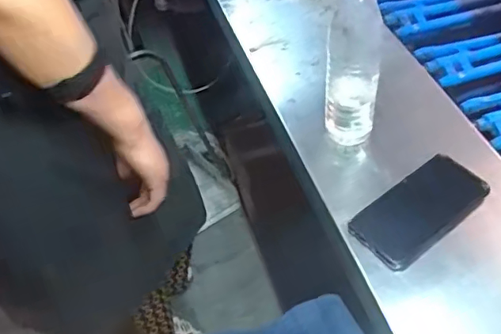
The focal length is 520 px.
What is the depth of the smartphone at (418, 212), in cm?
59.2
